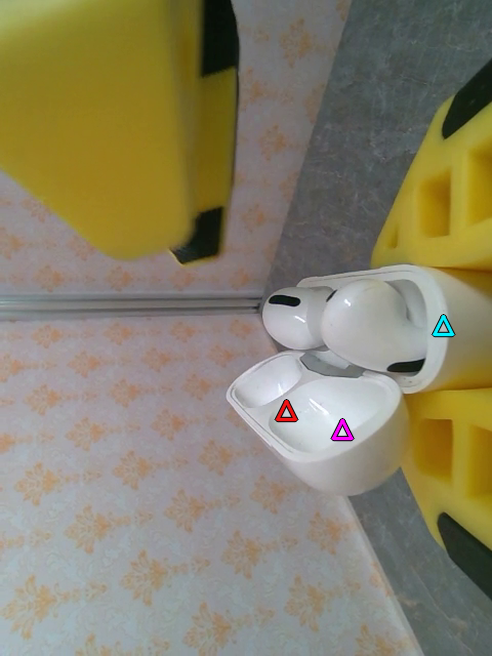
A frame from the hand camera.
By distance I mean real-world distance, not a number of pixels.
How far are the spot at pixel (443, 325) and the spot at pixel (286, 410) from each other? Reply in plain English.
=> The actual distance between the spot at pixel (443, 325) and the spot at pixel (286, 410) is close to 3.2 centimetres.
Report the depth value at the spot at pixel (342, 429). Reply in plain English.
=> The camera sees the spot at pixel (342, 429) at a depth of 6.2 centimetres.
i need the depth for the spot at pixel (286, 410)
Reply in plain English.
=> By my estimate, the spot at pixel (286, 410) is 7.5 centimetres from the camera.
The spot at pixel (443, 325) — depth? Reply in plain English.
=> The depth of the spot at pixel (443, 325) is 5.7 centimetres.
